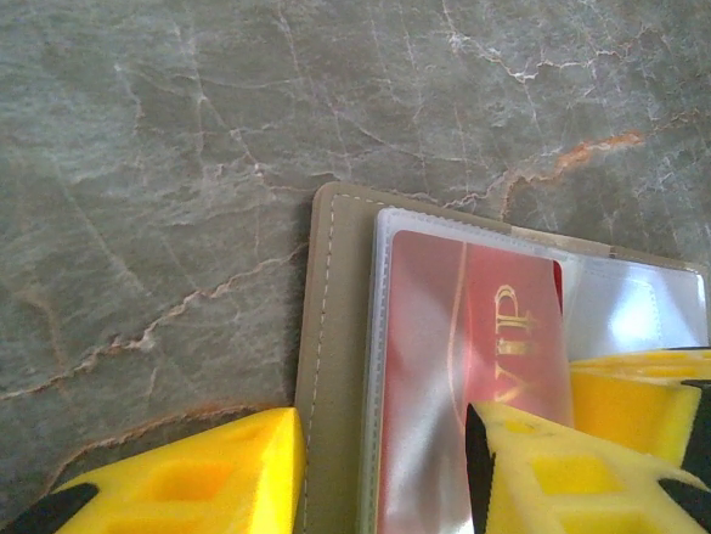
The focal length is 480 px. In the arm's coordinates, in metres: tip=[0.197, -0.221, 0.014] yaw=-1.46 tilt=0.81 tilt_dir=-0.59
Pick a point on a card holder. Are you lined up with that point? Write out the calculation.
Card holder: at (329, 324)
Where the gripper would land if it went straight down: (389, 428)
Gap right in the image ≈ -0.008 m
Gap up in the image ≈ 0.020 m
Image right, in the arm's axes = (cos(yaw), sin(yaw)) = (cos(-1.46), sin(-1.46)) = (0.111, -0.994)
Image up, in the arm's axes = (-sin(yaw), cos(yaw)) = (0.994, 0.111)
Move = gap right · image right + gap up · image up = -0.008 · (0.111, -0.994) + 0.020 · (0.994, 0.111) = (0.019, 0.010) m
New position = tip + move = (0.197, -0.221) + (0.019, 0.010) = (0.216, -0.211) m
Length of the move = √(0.019² + 0.010²) = 0.021 m
Lined up (within 0.02 m)? 0.021 ≥ 0.02, so no
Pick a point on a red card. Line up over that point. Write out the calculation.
Red card: at (463, 324)
Where the gripper would land if it went straight down: (389, 428)
Gap right in the image ≈ 0.017 m
Gap up in the image ≈ 0.019 m
Image right, in the arm's axes = (cos(yaw), sin(yaw)) = (cos(-1.46), sin(-1.46)) = (0.111, -0.994)
Image up, in the arm's axes = (-sin(yaw), cos(yaw)) = (0.994, 0.111)
Move = gap right · image right + gap up · image up = 0.017 · (0.111, -0.994) + 0.019 · (0.994, 0.111) = (0.021, -0.015) m
New position = tip + move = (0.197, -0.221) + (0.021, -0.015) = (0.218, -0.236) m
Length of the move = √(0.021² + (-0.015)²) = 0.026 m
Lined up before moving (within 0.02 m)? 0.026 ≥ 0.02, so no
